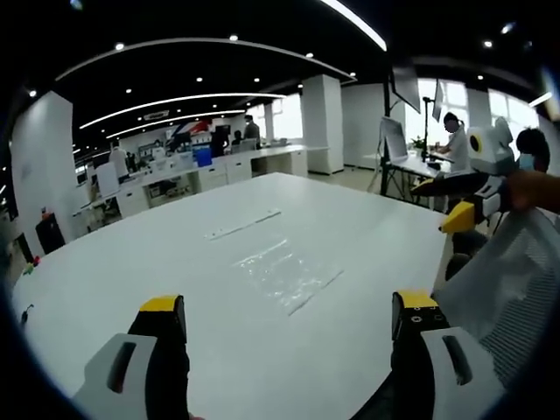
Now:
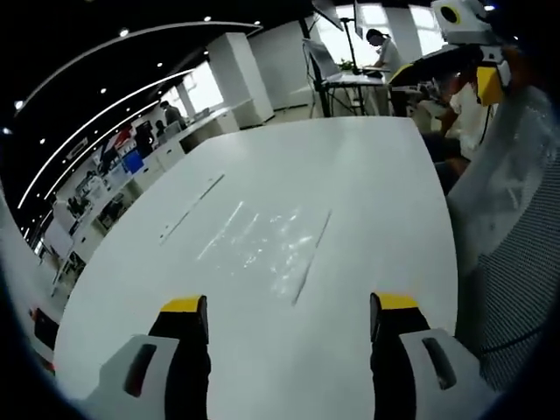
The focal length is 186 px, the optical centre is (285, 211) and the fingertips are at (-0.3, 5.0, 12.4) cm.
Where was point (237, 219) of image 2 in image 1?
[276, 250]
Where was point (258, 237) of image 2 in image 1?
[284, 268]
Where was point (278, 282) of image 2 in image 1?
[285, 300]
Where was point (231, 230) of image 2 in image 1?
[268, 256]
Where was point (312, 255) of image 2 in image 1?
[314, 293]
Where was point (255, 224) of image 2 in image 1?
[287, 259]
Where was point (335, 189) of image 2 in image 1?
[355, 257]
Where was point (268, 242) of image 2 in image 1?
[289, 274]
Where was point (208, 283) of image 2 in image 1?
[229, 289]
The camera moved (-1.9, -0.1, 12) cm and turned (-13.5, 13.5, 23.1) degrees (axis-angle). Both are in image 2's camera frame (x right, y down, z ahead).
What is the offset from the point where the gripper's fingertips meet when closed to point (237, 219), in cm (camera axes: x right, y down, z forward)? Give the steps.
In image 1: (276, 250)
Lens distortion: small
Without the rotation = (276, 250) rotated by (13.5, -13.5, -23.1) degrees = (240, 216)
Disparity in x = 240 − 237 = 3 px, too small to triangulate
Depth by eye ≈ 37.1 cm
Right of the camera ≈ -9.9 cm
Down from the camera ≈ 1.5 cm
From the fingertips = (right, down, depth) − fingertips = (-9.9, 1.5, 37.1) − (-0.3, 5.0, 12.4) = (-9.6, -3.5, 24.7) cm
Would the fingertips close on that exact spot? no
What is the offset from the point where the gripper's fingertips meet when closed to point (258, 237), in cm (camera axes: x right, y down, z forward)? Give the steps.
In image 1: (284, 268)
Lens distortion: small
Without the rotation = (284, 268) rotated by (13.5, -13.5, -23.1) degrees = (255, 229)
Disparity in y = 229 − 237 = -8 px, too small to triangulate
Depth by eye ≈ 31.6 cm
Right of the camera = (x − centre x) × depth ÷ focal length = (258 − 285) × 31.6 ÷ 186 = -4.6 cm
Down from the camera = (y − centre y) × depth ÷ focal length = (237 − 211) × 31.6 ÷ 186 = 4.4 cm
From the fingertips = (right, down, depth) − fingertips = (-4.6, 4.4, 31.6) − (-0.3, 5.0, 12.4) = (-4.3, -0.6, 19.2) cm
Would the fingertips close on that exact spot? no
